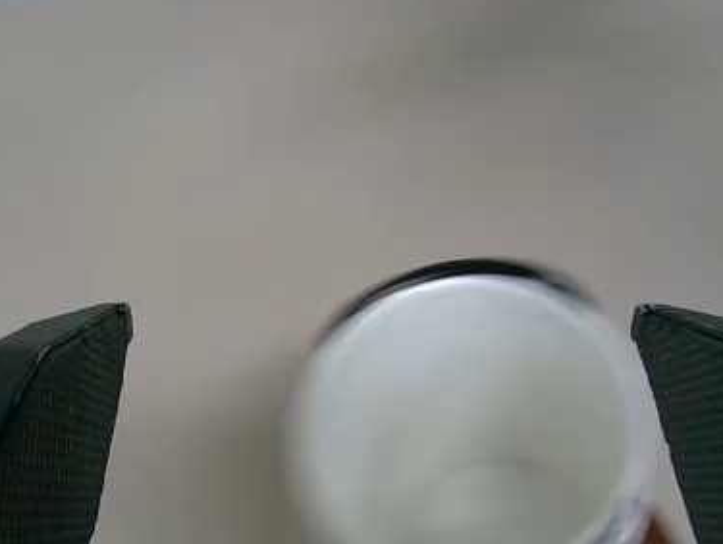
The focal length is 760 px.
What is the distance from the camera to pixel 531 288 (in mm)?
186

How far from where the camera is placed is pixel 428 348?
0.659ft

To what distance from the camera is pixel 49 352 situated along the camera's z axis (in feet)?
0.25

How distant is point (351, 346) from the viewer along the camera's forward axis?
0.19m

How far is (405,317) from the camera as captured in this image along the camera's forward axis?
194mm

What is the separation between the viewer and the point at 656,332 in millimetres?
102

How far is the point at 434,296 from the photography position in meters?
0.19

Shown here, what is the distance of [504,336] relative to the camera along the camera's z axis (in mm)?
196

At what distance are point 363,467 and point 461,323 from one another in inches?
1.80

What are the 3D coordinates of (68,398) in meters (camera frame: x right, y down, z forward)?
(-0.031, 0.013, 0.078)

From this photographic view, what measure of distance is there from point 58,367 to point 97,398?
0.047ft

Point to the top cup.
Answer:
[469, 440]

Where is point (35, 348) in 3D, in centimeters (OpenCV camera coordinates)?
(-3.3, 0.8, 7.5)
